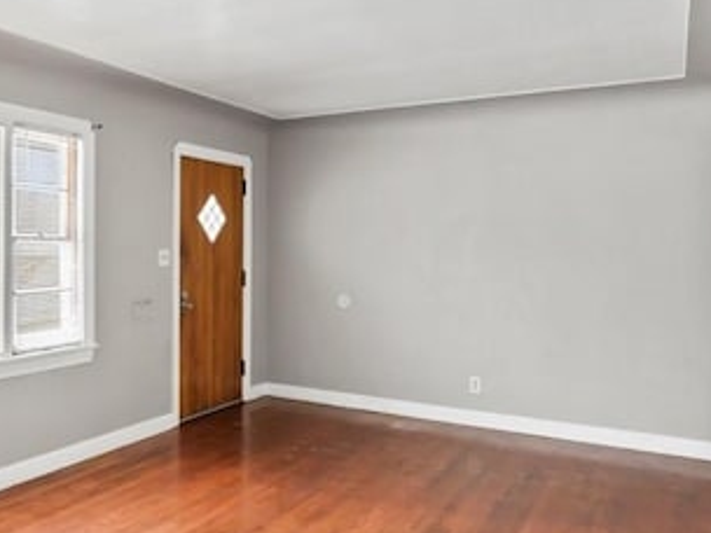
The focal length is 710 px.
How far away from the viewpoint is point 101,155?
434 centimetres

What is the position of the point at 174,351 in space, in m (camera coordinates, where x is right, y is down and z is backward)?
(-1.36, 0.64, -5.12)

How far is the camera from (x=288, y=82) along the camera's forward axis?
462 centimetres

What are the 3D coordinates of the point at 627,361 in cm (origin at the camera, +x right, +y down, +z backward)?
(178, 64, -527)

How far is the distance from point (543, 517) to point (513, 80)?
2.64 meters

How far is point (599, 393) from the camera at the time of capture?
535 cm

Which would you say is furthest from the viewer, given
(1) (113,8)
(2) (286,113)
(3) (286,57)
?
(2) (286,113)

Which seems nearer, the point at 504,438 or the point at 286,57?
the point at 286,57

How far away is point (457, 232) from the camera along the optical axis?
569 centimetres

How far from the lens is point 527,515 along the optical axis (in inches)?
153

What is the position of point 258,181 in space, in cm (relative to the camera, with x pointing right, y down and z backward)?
(-88, -75, -617)

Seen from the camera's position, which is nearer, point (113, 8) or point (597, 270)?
point (113, 8)

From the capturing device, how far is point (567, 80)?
4843 mm

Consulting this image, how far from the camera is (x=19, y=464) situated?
3.75m

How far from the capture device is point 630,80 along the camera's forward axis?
4.86 metres

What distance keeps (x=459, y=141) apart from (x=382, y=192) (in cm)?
72

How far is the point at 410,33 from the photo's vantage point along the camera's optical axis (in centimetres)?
365

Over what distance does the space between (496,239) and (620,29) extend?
6.88 feet

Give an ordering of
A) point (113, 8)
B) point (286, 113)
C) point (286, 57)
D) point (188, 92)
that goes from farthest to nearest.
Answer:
point (286, 113), point (188, 92), point (286, 57), point (113, 8)

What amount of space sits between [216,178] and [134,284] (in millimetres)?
1277

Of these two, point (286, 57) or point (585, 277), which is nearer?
point (286, 57)

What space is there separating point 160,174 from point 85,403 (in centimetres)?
169

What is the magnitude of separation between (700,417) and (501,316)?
1.36 m
